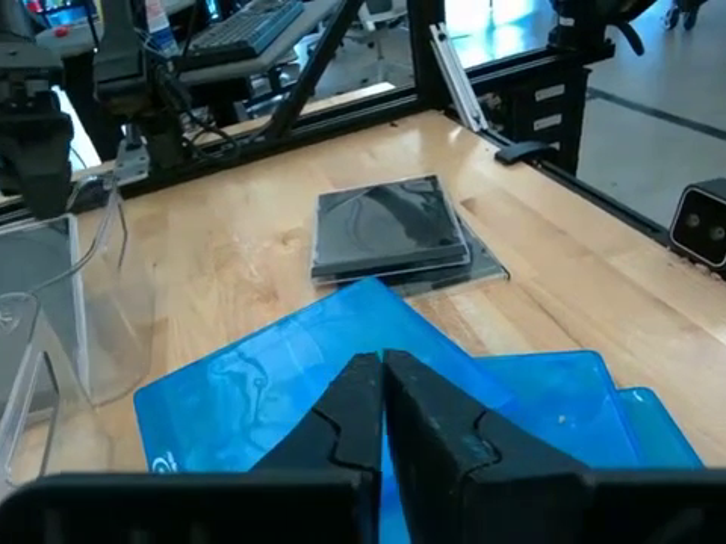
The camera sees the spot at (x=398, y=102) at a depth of 67.5 cm.
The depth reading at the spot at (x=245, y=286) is 41.6 cm.
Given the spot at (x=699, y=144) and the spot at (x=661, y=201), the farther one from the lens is the spot at (x=699, y=144).
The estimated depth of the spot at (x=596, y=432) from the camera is 23.5 cm.
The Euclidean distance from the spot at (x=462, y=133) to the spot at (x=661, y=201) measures 164.6 cm.
